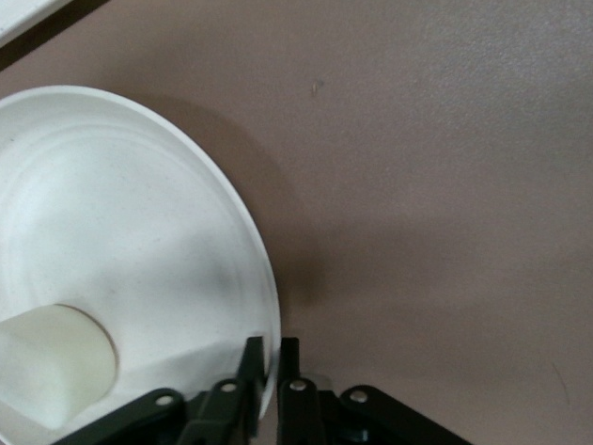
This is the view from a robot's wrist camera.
Say which is more distant from the camera: the spot at pixel (329,190) or the spot at pixel (382,395). Tell me briefly.
The spot at pixel (329,190) is farther.
Camera-to-spot at pixel (387,358) range? Measure in m. Tell me briefly.
The depth is 0.159 m.
distance from camera to the spot at pixel (123,46)? Measure in m. Tell me briefly.
Close to 0.166 m.
Give me the depth of the spot at pixel (560,424). Measure in m. Tell me briefly.
Its depth is about 0.145 m.
Depth to the spot at pixel (158,221), please. Measure in m. Tell me briefly.
Depth: 0.172 m.
Distance, the spot at pixel (387,358) to the spot at pixel (123,46)? Measure in m. Tell me briefly.
Roughly 0.184 m in a straight line.
Depth reading at the spot at pixel (24,434)? Measure in m. Tell me briefly.
The depth is 0.192 m.
